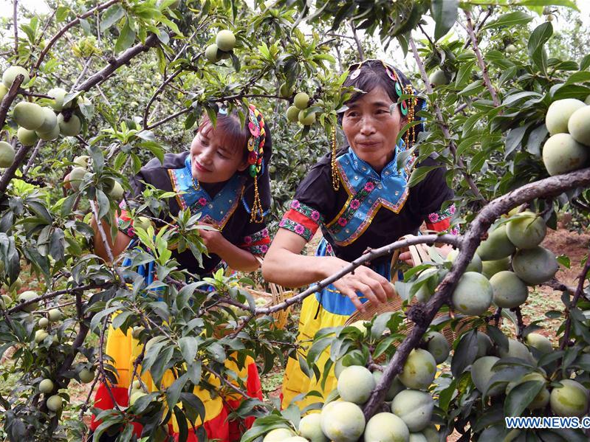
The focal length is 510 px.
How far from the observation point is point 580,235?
30.9 ft

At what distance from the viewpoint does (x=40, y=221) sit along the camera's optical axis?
1.55 metres

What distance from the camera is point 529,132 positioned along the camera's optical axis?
1.00 m

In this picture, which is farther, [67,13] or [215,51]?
[215,51]

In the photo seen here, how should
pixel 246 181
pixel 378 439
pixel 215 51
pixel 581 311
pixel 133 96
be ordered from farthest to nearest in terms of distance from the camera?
pixel 133 96 → pixel 246 181 → pixel 215 51 → pixel 581 311 → pixel 378 439

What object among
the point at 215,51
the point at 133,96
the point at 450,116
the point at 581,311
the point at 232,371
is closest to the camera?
the point at 581,311

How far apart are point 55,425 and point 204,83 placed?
388cm

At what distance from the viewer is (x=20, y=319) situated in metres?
1.65

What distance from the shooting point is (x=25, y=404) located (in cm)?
202

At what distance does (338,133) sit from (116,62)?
3.79 feet

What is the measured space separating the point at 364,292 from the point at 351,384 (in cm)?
89

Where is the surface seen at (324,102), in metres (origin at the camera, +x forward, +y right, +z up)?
(2.19, 0.13, 0.51)

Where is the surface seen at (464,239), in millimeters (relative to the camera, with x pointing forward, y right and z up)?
(842, 279, -30)

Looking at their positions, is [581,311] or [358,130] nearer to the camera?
[581,311]

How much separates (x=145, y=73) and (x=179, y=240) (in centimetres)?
459

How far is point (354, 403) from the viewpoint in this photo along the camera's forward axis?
2.81ft

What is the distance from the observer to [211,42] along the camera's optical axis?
7.27ft

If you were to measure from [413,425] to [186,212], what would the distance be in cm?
120

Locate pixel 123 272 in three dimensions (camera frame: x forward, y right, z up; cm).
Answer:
(166, -56, -17)

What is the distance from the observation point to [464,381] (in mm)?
1055

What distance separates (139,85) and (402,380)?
529 centimetres

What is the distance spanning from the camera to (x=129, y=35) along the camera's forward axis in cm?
147

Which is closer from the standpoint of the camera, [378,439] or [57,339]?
[378,439]
